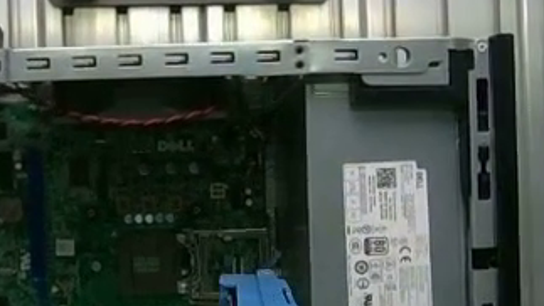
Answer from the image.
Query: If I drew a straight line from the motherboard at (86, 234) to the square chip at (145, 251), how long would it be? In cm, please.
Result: 4.3 centimeters
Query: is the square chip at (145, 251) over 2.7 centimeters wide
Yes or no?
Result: Yes
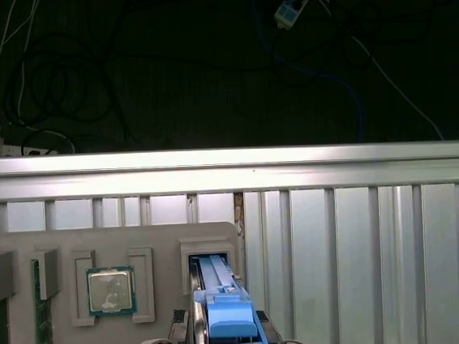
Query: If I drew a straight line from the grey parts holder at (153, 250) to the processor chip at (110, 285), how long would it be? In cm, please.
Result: 4.3 centimeters
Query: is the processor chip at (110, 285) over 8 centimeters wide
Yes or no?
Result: No
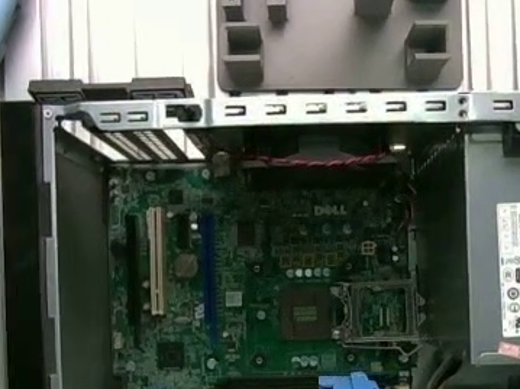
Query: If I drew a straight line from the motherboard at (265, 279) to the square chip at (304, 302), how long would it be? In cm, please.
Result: 3.7 centimeters
